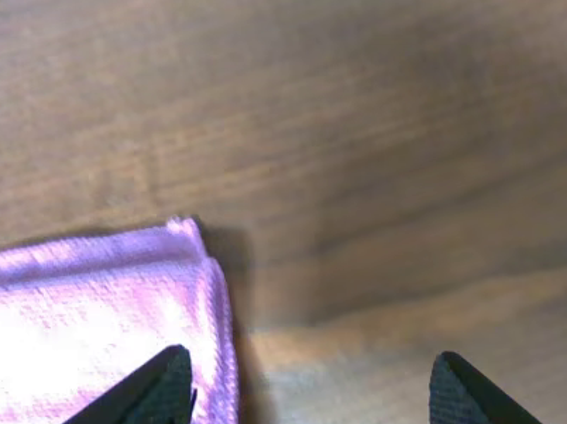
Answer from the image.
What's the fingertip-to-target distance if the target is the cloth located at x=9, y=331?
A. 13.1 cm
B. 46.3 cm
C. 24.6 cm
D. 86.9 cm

A

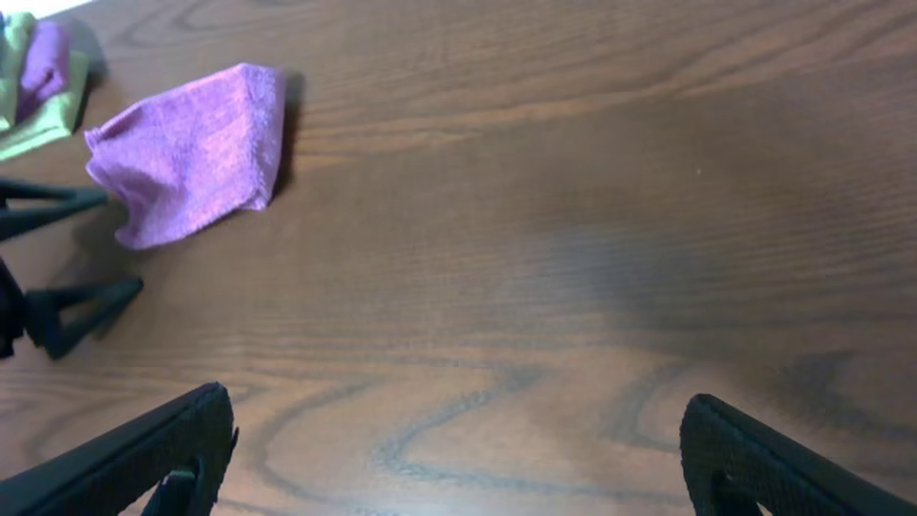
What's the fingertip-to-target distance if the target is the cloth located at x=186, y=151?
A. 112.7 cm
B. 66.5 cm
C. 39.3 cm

C

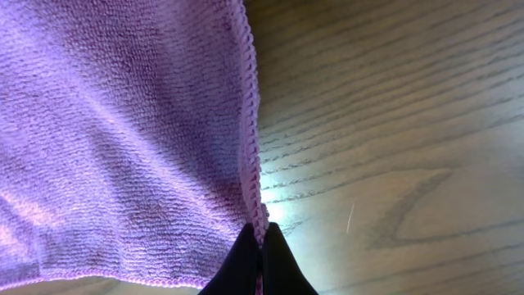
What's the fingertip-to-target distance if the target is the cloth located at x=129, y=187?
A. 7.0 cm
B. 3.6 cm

A

